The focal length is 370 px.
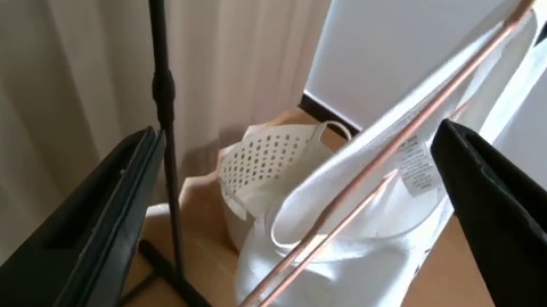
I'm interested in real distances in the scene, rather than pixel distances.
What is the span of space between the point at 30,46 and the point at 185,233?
2.656 feet

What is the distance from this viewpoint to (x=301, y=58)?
149.4cm

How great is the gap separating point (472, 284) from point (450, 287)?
8.5 cm

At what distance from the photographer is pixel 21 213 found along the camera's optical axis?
819 mm

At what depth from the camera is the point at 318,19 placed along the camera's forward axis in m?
1.405

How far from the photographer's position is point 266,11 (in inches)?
43.68

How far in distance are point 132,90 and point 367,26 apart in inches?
34.28

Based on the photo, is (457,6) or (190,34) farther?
(457,6)

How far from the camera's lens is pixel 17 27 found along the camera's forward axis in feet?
1.949

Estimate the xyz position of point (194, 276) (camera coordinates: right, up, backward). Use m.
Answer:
(-0.255, -0.396, -1.183)

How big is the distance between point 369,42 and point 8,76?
113.1 cm

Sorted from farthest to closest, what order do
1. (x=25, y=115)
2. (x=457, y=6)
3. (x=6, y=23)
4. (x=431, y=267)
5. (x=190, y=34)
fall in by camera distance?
(x=431, y=267) > (x=457, y=6) > (x=190, y=34) > (x=25, y=115) > (x=6, y=23)

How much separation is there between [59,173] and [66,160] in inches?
1.61

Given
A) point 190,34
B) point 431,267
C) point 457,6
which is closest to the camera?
point 190,34

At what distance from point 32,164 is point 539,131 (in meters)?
1.393

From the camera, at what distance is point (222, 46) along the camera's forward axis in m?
1.054

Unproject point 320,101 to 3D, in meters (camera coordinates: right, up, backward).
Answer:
(0.212, 0.237, -1.689)

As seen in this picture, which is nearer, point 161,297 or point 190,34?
point 190,34

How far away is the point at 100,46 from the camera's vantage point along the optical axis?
77.7cm

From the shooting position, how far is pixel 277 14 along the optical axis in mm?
1164

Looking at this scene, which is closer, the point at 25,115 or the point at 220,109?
the point at 25,115

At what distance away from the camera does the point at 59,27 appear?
63.9cm

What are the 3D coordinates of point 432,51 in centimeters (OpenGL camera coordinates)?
(52.5, 33.9, -122.9)
